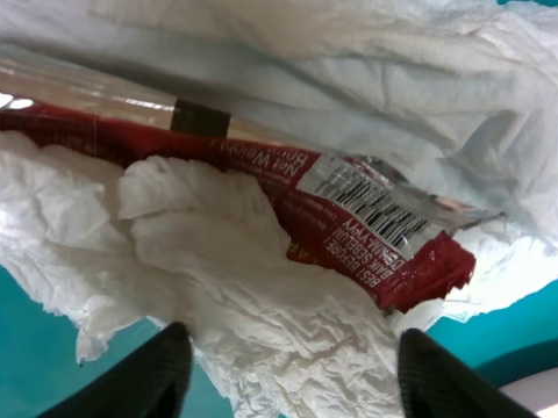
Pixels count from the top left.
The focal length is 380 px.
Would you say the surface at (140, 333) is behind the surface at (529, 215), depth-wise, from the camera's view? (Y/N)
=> Y
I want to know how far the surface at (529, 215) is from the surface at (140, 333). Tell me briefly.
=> About 11.6 centimetres.
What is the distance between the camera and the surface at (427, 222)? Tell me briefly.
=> About 8.6 centimetres from the camera.
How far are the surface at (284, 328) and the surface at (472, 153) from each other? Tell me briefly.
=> Close to 5.8 centimetres.
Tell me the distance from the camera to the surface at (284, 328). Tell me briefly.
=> Somewhere near 8.6 centimetres.
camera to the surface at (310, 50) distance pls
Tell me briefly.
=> Depth: 7.2 centimetres.
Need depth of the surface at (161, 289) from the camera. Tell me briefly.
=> Roughly 8.8 centimetres from the viewpoint.
